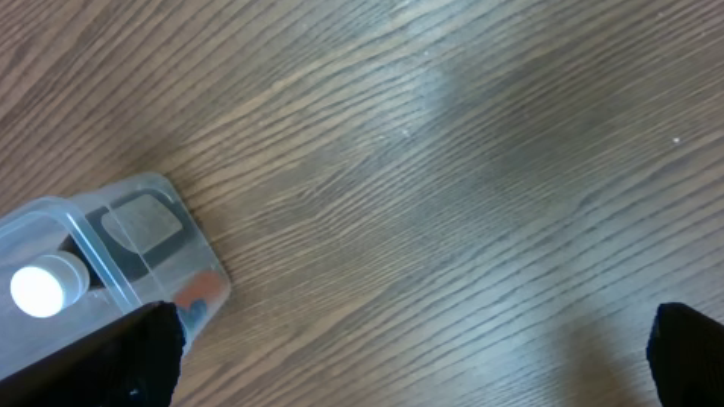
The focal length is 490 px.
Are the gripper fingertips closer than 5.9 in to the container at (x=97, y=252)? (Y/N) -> N
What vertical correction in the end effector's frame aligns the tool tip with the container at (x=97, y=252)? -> down: 3.6 in
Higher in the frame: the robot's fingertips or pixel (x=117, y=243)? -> pixel (x=117, y=243)
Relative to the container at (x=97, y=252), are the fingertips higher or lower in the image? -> lower
